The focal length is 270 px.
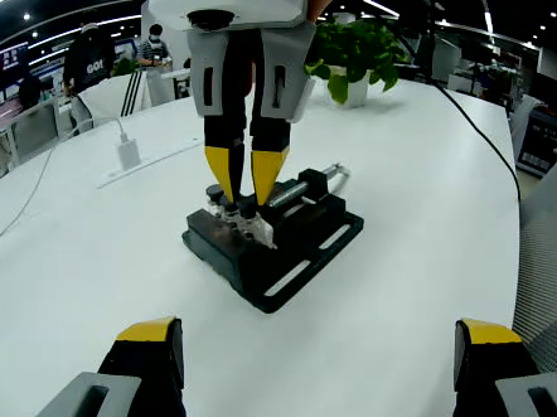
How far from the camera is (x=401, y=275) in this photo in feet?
0.71

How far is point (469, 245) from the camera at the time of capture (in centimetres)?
23.8

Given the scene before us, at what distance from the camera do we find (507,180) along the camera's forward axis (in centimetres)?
36.1

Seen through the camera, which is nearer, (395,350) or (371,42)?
(395,350)

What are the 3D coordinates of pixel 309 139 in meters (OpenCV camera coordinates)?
(0.060, -0.138, 0.516)

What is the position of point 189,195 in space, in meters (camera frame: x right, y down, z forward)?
(-0.123, -0.017, 0.354)

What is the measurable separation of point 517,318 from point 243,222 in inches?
11.24

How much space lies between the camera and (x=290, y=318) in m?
0.19

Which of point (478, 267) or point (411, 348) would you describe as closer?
point (411, 348)

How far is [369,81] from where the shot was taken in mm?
759

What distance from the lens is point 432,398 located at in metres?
0.12

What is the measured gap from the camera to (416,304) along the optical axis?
18.8 centimetres

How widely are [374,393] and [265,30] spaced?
0.23 metres

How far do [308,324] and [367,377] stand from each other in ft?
0.20

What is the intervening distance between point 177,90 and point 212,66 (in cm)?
387.8

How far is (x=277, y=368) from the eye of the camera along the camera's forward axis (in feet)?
0.52
